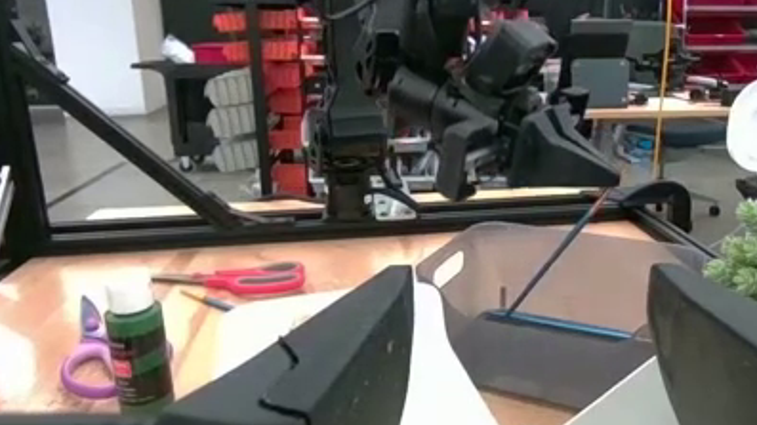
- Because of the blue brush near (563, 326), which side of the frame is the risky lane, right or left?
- Right
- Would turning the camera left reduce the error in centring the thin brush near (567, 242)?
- No
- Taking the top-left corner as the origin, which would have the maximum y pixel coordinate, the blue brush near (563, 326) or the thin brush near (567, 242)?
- The blue brush
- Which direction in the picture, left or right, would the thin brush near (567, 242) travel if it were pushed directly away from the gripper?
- Right
